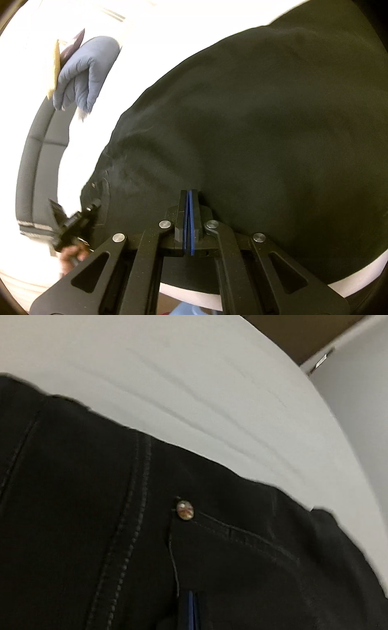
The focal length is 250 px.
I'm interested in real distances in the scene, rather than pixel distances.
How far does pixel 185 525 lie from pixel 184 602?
0.05 metres

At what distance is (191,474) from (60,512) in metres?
0.09

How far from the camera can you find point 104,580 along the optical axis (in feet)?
0.35

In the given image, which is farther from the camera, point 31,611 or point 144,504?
point 144,504

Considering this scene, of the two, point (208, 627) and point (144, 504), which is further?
point (144, 504)

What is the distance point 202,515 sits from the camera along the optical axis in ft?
0.52

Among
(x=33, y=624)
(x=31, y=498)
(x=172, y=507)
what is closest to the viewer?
(x=33, y=624)

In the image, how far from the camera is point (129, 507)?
135 millimetres

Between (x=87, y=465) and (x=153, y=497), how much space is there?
0.143 ft

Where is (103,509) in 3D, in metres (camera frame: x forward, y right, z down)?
(0.127, -0.049, 0.019)

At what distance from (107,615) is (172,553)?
0.05m

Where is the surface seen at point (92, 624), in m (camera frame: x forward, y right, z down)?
(0.090, -0.046, 0.066)

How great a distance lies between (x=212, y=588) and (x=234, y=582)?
17 mm

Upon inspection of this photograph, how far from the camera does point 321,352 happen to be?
7.172 feet

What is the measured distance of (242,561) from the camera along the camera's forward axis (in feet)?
0.50

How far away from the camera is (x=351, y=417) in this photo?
165.0 cm

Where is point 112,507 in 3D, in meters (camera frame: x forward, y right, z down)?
(0.130, -0.044, 0.018)

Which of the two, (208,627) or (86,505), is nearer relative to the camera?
(208,627)

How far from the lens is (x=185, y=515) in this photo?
152mm

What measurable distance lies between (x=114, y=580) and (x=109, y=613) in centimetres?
1.6

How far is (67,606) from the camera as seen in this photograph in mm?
90

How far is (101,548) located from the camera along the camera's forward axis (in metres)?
0.12

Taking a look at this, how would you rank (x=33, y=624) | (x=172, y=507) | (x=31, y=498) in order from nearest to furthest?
(x=33, y=624) → (x=31, y=498) → (x=172, y=507)
